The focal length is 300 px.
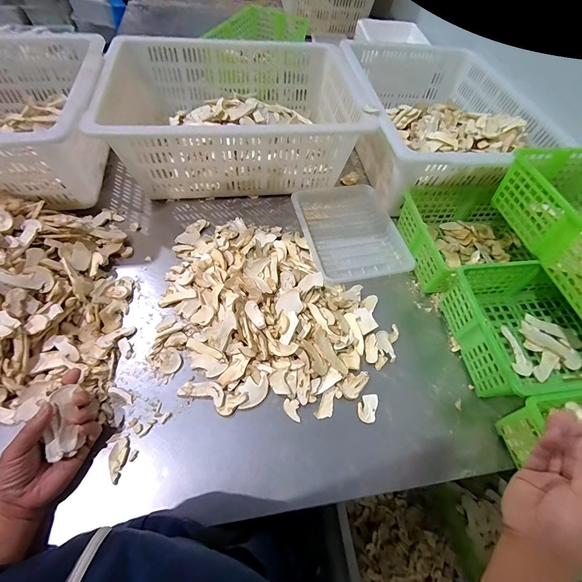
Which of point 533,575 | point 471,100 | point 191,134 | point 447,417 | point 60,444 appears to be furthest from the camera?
point 471,100

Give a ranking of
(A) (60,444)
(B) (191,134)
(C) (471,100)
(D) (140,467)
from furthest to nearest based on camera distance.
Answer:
(C) (471,100) > (B) (191,134) > (D) (140,467) > (A) (60,444)

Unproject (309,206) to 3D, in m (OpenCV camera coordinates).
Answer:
(0.045, -0.203, 0.719)

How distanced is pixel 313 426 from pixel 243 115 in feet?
2.148

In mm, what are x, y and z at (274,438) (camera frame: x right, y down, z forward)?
(-25, 220, 444)

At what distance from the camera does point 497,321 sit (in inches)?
22.41

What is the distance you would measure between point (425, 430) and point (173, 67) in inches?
38.35

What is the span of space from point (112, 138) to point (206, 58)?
393mm

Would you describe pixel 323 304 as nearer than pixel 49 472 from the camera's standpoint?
No

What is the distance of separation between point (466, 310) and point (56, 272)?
69.9 cm

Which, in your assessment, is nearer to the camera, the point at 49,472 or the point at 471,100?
the point at 49,472

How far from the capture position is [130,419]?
441 mm

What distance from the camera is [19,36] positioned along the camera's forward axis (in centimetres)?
69.7

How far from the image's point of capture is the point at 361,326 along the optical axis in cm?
54.0

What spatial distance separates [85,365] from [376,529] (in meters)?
0.851

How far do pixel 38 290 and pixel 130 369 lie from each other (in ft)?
0.626

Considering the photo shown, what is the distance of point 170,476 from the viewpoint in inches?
16.12

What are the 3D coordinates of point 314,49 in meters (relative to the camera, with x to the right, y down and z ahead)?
(0.062, -0.626, 0.772)

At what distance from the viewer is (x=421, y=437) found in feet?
1.501

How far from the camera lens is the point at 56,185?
0.601m

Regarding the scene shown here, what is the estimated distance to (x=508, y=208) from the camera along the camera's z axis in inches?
22.25

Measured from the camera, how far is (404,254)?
64.0 centimetres

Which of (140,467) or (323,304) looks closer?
(140,467)
